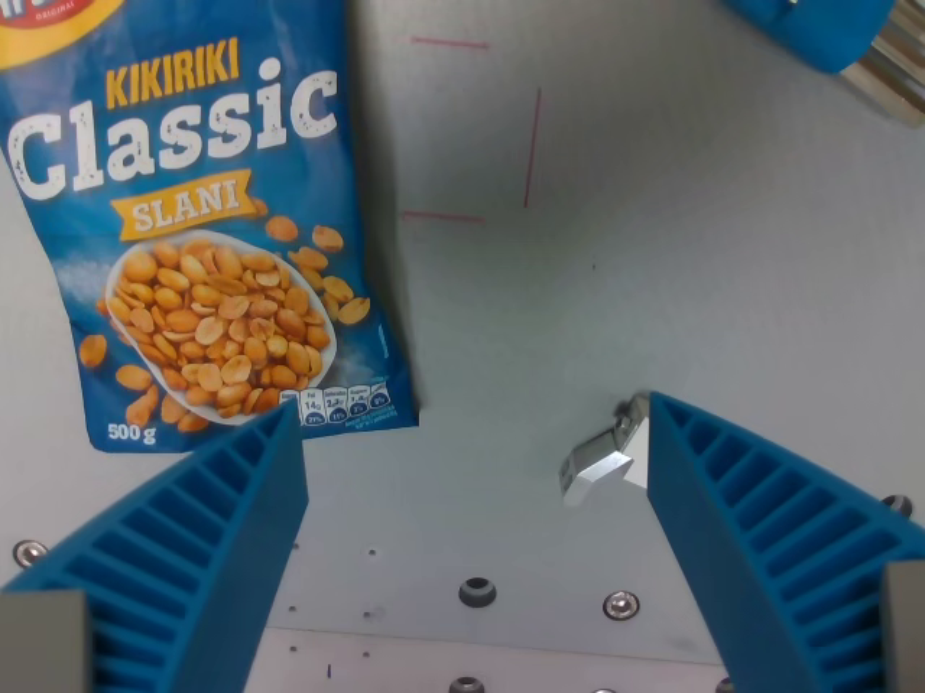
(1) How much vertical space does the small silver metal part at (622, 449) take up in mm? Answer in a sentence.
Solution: It stands 21 mm high.
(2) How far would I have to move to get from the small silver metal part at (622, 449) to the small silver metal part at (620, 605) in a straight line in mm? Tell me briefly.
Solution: approx 105 mm
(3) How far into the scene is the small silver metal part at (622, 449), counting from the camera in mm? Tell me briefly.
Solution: Maybe 375 mm.
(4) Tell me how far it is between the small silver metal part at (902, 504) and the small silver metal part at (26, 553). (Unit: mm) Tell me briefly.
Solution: 411 mm
